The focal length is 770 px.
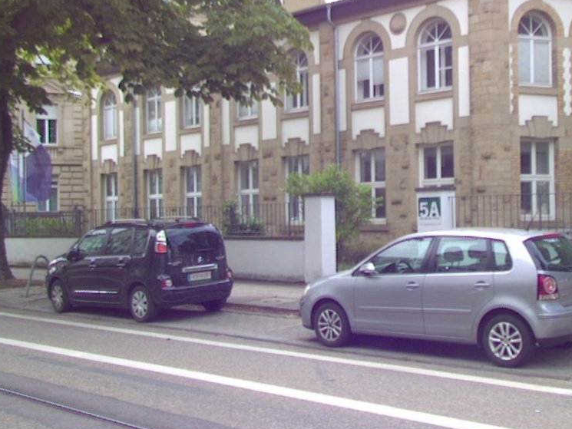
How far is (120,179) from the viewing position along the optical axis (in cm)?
3242

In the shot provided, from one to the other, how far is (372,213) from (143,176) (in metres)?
16.4

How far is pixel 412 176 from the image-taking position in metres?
22.0

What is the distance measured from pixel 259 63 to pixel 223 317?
5.73 m

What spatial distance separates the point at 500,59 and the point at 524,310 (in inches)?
542

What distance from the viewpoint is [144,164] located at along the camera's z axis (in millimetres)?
31209

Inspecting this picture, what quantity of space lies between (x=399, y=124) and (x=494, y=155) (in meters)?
3.29

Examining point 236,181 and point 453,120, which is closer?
point 453,120

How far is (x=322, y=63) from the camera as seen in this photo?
24299 millimetres

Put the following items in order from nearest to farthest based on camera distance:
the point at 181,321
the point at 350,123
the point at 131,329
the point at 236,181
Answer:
the point at 131,329
the point at 181,321
the point at 350,123
the point at 236,181

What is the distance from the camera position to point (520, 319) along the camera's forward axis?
790 cm

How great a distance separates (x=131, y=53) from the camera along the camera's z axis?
48.7 feet

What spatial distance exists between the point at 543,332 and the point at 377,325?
2091 millimetres

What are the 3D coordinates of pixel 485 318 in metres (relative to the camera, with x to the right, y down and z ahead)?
(2.19, 1.11, 8.27)

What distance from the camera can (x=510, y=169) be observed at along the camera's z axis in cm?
2033

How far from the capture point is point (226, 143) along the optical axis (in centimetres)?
2781

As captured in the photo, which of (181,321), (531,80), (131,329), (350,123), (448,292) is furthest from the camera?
(350,123)

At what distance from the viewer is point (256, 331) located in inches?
442

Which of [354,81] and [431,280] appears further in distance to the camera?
[354,81]

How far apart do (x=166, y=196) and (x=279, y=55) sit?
1671 cm

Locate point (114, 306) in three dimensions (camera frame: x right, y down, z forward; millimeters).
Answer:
(-2843, 1497, 13065)

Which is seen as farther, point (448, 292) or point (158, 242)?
point (158, 242)

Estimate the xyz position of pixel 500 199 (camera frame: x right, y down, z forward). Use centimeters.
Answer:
(576, -40, 2017)
